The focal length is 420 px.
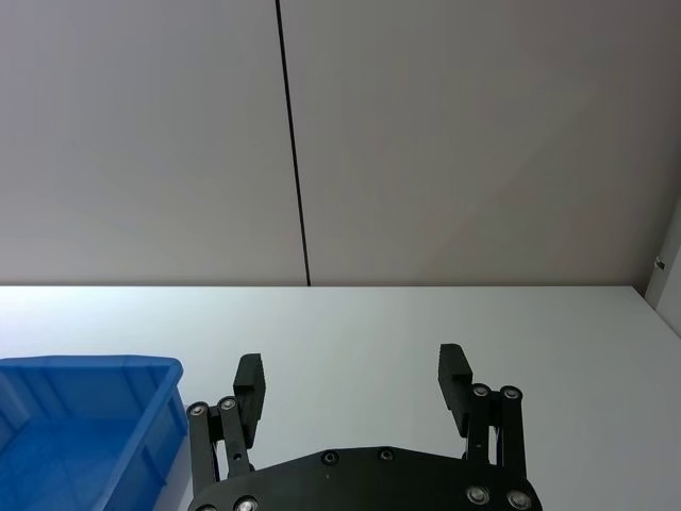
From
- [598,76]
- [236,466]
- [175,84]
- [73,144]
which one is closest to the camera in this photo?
[236,466]

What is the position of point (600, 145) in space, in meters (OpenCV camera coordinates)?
(0.291, -0.123, 0.460)

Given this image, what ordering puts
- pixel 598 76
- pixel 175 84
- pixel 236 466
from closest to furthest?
pixel 236 466
pixel 598 76
pixel 175 84

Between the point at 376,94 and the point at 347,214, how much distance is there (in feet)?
0.494

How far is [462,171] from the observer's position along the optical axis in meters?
0.493

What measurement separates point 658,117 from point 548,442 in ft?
1.162

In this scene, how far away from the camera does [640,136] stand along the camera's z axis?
45.1 centimetres

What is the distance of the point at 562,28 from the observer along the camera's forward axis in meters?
0.407

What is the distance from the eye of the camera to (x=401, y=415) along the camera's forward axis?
0.390m

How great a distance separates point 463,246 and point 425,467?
0.464 m

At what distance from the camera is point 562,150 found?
467 millimetres

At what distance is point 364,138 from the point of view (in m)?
0.485

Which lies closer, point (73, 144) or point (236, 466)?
point (236, 466)

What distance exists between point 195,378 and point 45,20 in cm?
42.1

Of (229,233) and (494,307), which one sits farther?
(229,233)

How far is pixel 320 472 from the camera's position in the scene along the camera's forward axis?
0.107 metres

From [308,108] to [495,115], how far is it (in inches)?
8.16

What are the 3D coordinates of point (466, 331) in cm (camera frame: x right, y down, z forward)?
(15.0, 8.8, 48.8)

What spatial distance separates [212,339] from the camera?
49.9 centimetres

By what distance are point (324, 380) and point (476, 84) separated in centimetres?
35.0

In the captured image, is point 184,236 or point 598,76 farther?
point 184,236

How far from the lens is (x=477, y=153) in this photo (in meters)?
0.480

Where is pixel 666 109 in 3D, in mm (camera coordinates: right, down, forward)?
(343, -154, 434)
